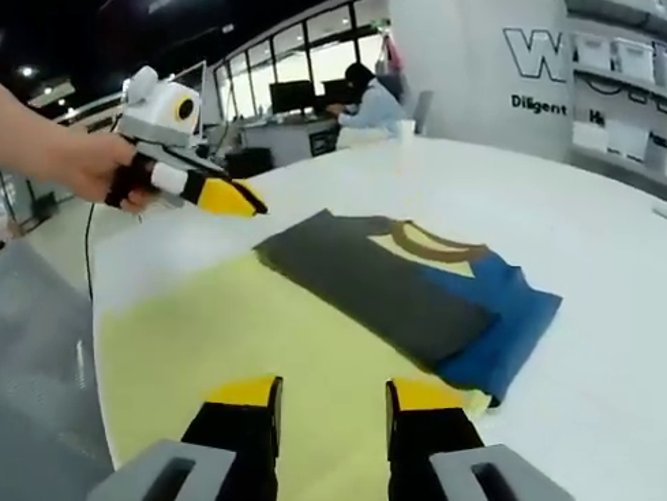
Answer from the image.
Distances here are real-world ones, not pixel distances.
1. What's the length of the vector from pixel (242,250) to pixel (344,160)? A rough figure will do. Tell me briefly.
The distance is about 0.5 metres.
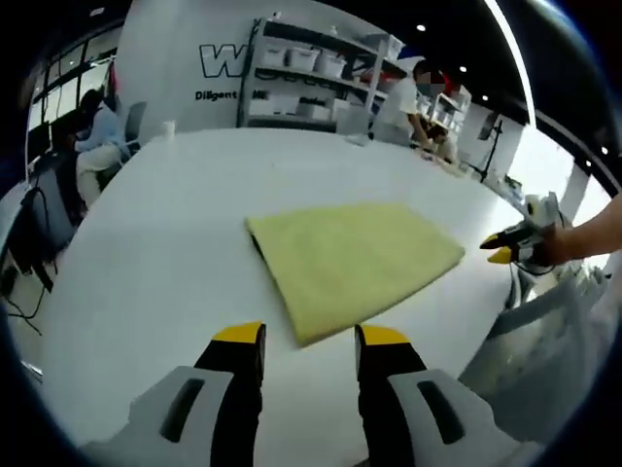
2. What's the length of the vector from pixel (259,91) to pixel (394,216)? A rough figure will do. Tell me briefly.
The distance is about 2.6 metres.
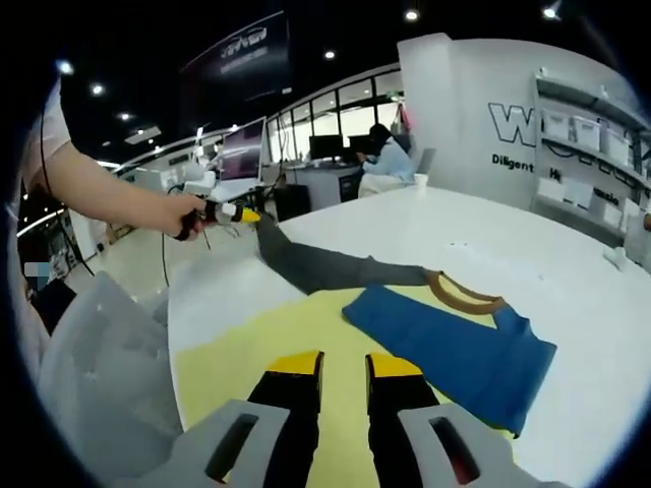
3. What's the length of the vector from pixel (471,175) to pixel (489,384)? A rough figure will do. Tell me briefly.
The distance is about 2.6 metres.
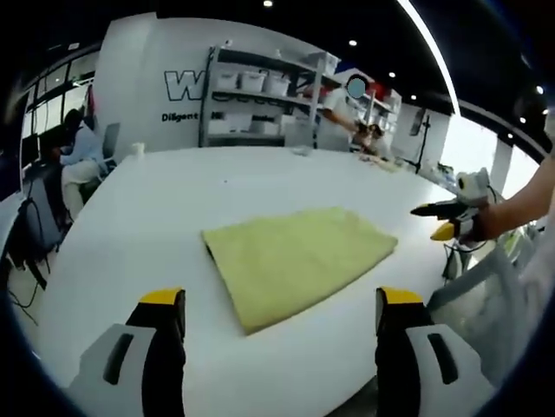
4. What's the length of the vector from pixel (219,266) to pixel (129,147)? A rough figure will do. Tell me briefly.
The distance is about 2.6 metres.
